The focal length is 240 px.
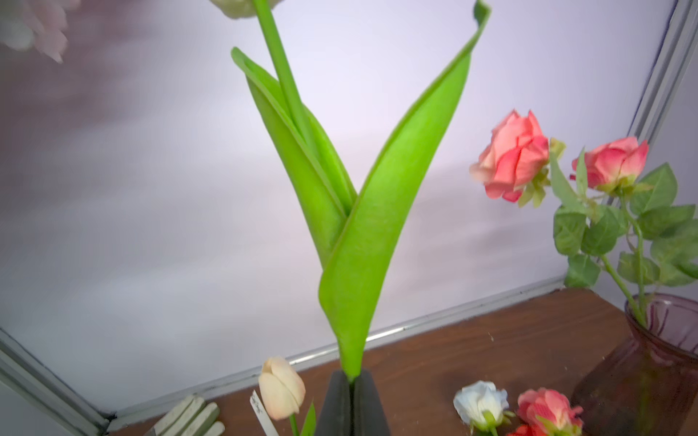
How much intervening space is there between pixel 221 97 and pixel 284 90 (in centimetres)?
30.0

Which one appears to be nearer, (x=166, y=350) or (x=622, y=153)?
(x=622, y=153)

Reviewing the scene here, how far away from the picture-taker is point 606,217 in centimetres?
24.4

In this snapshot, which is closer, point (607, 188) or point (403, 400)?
point (607, 188)

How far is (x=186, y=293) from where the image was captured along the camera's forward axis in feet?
1.421

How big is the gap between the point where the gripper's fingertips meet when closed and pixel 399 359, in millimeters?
484

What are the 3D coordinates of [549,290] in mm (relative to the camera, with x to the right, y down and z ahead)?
(503, 127, 615)

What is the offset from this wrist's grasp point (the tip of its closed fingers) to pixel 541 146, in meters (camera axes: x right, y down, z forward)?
(0.176, -0.127, 0.129)

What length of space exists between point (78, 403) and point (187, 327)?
258 mm

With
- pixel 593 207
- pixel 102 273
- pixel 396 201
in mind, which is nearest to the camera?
pixel 396 201

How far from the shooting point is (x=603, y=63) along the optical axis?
0.402 meters

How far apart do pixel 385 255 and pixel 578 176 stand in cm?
29.6

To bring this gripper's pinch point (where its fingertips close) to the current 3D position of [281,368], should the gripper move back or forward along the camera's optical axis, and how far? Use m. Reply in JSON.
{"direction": "forward", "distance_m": 0.099}

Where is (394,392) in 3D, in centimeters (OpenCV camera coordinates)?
(8.6, 28.0, 46.9)

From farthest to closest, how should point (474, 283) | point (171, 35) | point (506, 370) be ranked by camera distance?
point (474, 283) > point (506, 370) > point (171, 35)

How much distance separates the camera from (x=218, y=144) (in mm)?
337

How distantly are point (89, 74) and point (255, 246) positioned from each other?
0.272 meters

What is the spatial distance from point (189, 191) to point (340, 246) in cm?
36.8

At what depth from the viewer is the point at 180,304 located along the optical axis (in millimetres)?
440

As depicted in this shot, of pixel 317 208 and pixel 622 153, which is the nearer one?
pixel 317 208

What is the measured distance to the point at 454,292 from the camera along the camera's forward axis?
22.20 inches

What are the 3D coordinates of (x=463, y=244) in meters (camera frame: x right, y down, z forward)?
(0.237, 0.017, 0.507)

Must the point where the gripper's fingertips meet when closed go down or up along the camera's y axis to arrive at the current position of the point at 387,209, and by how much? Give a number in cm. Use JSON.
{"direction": "up", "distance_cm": 5.8}

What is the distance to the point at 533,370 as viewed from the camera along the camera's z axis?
46.7 cm

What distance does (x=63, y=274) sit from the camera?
37.4 cm

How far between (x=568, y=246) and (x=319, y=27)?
0.367 meters

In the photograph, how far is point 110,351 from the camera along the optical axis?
45.4 cm
